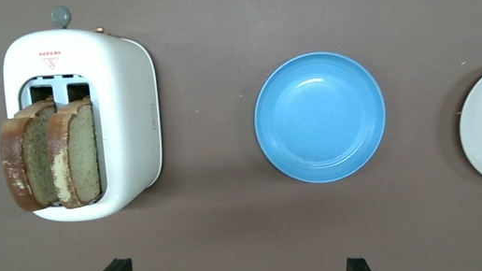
Q: With the least rotation, the arm should get the white toaster off the edge of the image. Should the camera yaw left or right?
A: Right.
Q: If I widen the canvas only on the side where the white toaster lies relative to the gripper, do I extend the left or right edge?
A: Left.
